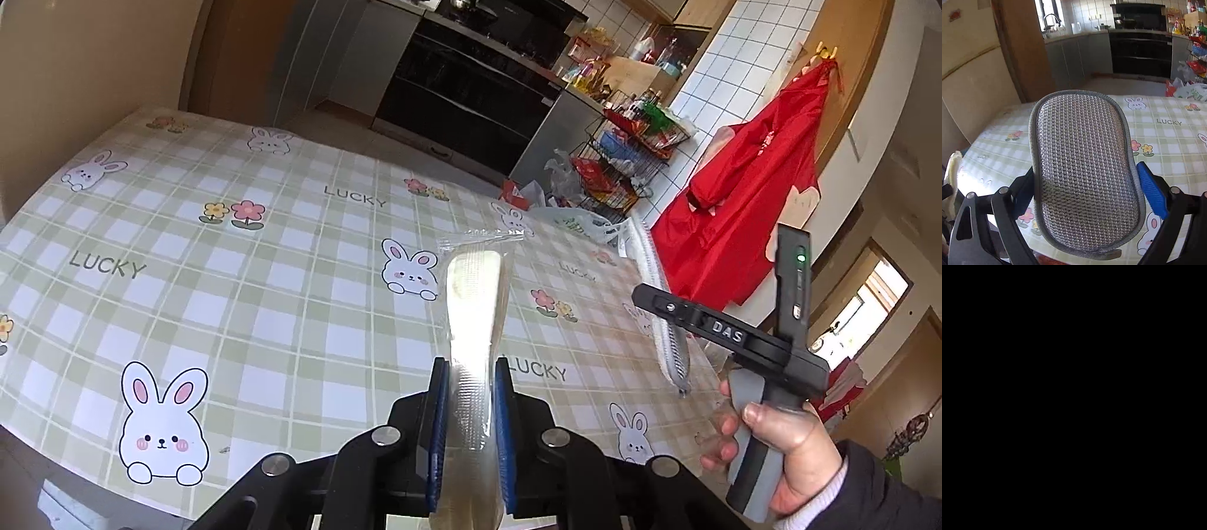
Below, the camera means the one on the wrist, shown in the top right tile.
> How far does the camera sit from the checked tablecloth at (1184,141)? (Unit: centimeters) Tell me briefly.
The depth of the checked tablecloth at (1184,141) is 27.5 centimeters.
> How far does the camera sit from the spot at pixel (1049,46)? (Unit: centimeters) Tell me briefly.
The depth of the spot at pixel (1049,46) is 102.2 centimeters.
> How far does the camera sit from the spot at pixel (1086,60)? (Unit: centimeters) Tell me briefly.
The depth of the spot at pixel (1086,60) is 170.5 centimeters.
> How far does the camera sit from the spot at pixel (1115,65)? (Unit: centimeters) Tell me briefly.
The depth of the spot at pixel (1115,65) is 175.6 centimeters.
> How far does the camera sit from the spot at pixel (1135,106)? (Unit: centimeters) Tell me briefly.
The depth of the spot at pixel (1135,106) is 45.1 centimeters.
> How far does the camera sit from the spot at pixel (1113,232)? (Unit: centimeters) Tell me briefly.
The depth of the spot at pixel (1113,232) is 7.9 centimeters.
